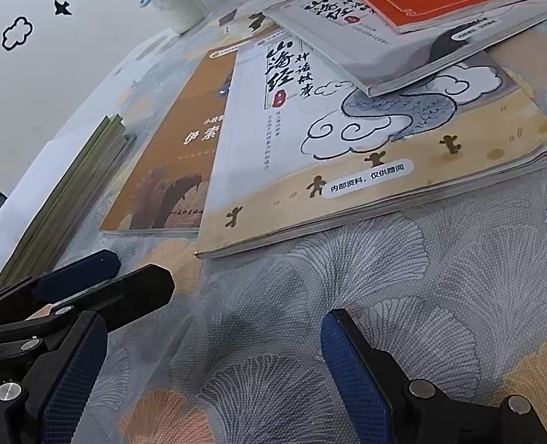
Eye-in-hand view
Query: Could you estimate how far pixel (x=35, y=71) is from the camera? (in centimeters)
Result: Roughly 127.0cm.
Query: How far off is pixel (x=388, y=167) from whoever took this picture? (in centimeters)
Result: Approximately 13.7cm.
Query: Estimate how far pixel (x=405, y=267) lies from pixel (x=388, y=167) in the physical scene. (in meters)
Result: Somewhere around 0.042m.
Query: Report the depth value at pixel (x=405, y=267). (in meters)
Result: Looks like 0.117m.
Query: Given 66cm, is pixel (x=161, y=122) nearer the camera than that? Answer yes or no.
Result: Yes
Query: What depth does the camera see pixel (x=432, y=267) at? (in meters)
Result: Somewhere near 0.111m.
